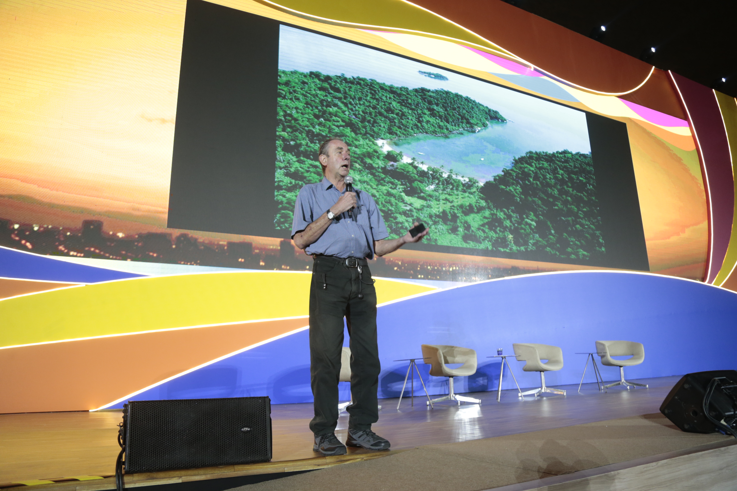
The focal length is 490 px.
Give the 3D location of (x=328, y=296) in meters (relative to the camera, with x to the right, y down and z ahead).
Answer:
(-0.18, 0.23, 2.18)

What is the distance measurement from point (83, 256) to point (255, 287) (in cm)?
147

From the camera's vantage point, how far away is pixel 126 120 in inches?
172

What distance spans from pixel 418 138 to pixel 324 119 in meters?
1.20

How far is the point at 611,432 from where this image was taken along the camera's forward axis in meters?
2.59

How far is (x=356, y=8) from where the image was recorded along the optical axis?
5656mm

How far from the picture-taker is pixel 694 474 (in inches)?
79.7

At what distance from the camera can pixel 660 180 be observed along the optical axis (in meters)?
7.98

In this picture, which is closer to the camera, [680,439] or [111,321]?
[680,439]

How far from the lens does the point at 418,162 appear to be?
572 cm

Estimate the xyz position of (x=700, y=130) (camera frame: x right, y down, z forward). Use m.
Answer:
(5.89, -2.04, 8.67)

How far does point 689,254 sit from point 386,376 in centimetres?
586

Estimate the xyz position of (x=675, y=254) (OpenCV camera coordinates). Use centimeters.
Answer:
(492, 15, 784)

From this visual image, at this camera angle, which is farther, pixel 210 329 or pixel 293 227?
pixel 210 329

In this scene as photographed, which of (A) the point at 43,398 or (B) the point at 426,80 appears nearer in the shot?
(A) the point at 43,398

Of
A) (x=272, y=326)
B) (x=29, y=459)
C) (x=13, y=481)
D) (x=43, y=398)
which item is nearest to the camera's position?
(x=13, y=481)

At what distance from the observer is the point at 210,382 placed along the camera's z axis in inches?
173

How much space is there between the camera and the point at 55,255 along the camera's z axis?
401 cm

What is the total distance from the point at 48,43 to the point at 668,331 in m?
8.69

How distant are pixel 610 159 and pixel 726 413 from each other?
594cm

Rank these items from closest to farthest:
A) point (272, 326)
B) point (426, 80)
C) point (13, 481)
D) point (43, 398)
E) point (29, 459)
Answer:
point (13, 481)
point (29, 459)
point (43, 398)
point (272, 326)
point (426, 80)

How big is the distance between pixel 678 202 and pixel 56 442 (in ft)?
29.3

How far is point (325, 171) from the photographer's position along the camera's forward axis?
8.09ft
